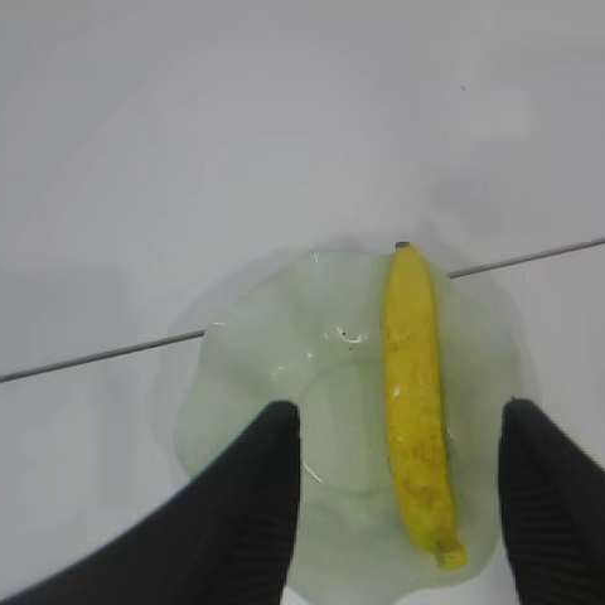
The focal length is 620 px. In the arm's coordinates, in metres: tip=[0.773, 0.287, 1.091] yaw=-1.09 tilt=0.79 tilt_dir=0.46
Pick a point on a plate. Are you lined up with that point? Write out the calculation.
Plate: pixel (298, 340)
Where the gripper would land if lowered vertically: (381, 526)
Error right in the image: about -0.061 m
Error up in the image: about 0.119 m
Image right, in the arm's axes = (cos(yaw), sin(yaw)) = (cos(-1.09), sin(-1.09)) = (0.462, -0.887)
Image up, in the arm's axes = (-sin(yaw), cos(yaw)) = (0.887, 0.462)
Move = error right * image right + error up * image up = -0.061 * (0.462, -0.887) + 0.119 * (0.887, 0.462) = (0.077, 0.109) m
Target = tip + move = (0.773, 0.287) + (0.077, 0.109) = (0.850, 0.396) m
Distance to move = sqrt(0.077^2 + 0.109^2) = 0.133 m
Lined up (within 0.02 m)? 0.133 >= 0.02, so no
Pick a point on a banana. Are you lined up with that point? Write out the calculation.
Banana: pixel (416, 441)
Where the gripper would land if lowered vertically: (381, 526)
Error right in the image: about 0.021 m
Error up in the image: about 0.048 m
Image right, in the arm's axes = (cos(yaw), sin(yaw)) = (cos(-1.09), sin(-1.09)) = (0.462, -0.887)
Image up, in the arm's axes = (-sin(yaw), cos(yaw)) = (0.887, 0.462)
Move = error right * image right + error up * image up = 0.021 * (0.462, -0.887) + 0.048 * (0.887, 0.462) = (0.052, 0.004) m
Target = tip + move = (0.773, 0.287) + (0.052, 0.004) = (0.825, 0.291) m
Distance to move = sqrt(0.052^2 + 0.004^2) = 0.052 m
Lined up (within 0.02 m)? 0.052 >= 0.02, so no
